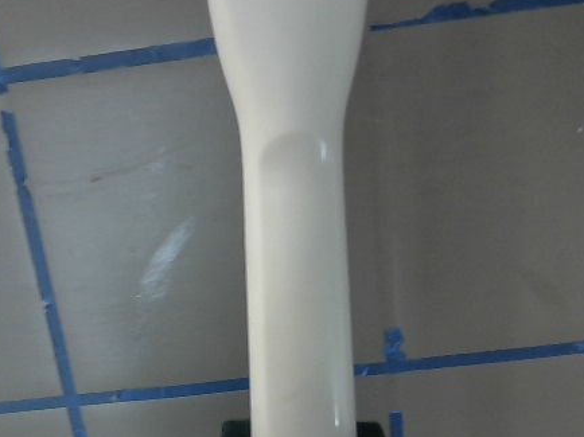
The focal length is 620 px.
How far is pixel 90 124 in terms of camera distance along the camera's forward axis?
402 mm

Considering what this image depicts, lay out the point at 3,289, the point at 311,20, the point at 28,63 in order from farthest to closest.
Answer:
the point at 3,289 > the point at 28,63 > the point at 311,20

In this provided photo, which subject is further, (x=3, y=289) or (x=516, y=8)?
(x=3, y=289)

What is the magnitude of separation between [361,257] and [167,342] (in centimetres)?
15.3

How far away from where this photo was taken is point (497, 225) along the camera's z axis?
430 millimetres

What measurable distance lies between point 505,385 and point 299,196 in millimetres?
381

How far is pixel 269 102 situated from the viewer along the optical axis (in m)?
0.142

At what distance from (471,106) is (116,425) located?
34.3cm

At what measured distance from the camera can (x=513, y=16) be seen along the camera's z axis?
0.393m

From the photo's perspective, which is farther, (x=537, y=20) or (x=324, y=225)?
(x=537, y=20)

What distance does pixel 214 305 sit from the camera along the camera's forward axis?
44.1cm

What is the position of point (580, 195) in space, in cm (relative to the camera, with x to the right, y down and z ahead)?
(19.0, -1.5, 42.6)

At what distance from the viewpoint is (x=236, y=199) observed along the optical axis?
0.419 m

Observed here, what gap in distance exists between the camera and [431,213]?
42.6 centimetres

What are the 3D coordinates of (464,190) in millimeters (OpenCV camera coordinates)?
(114, -18, 422)

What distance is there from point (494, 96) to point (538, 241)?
0.344 ft

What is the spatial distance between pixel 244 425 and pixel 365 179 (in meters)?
0.283

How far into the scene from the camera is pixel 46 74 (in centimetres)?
39.2

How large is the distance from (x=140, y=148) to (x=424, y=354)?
24.8cm

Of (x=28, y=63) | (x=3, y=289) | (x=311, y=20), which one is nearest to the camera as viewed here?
(x=311, y=20)

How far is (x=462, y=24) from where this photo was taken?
15.48 inches

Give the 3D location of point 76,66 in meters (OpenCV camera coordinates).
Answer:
(-0.137, -0.096, 0.392)
